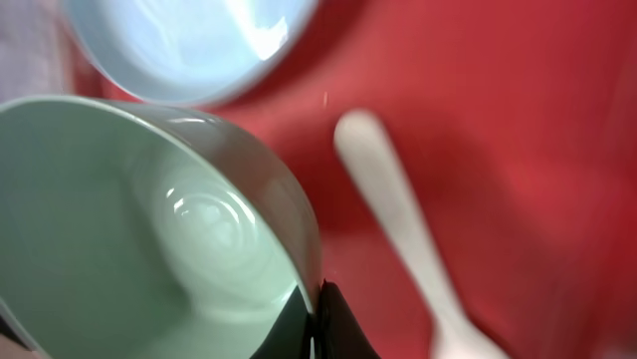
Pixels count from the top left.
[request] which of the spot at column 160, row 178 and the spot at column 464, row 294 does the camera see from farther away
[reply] From the camera's viewpoint, the farther of the spot at column 160, row 178 and the spot at column 464, row 294 is the spot at column 464, row 294.
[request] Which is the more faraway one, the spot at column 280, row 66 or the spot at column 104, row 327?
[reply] Of the spot at column 280, row 66 and the spot at column 104, row 327, the more remote from the camera is the spot at column 280, row 66.
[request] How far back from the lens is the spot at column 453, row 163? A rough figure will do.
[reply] The spot at column 453, row 163 has a depth from the camera of 14 cm.
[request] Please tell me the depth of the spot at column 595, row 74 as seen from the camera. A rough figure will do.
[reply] Along the camera's viewing axis, the spot at column 595, row 74 is 11 cm out.
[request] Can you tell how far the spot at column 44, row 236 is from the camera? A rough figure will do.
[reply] The picture puts the spot at column 44, row 236 at a depth of 11 cm.
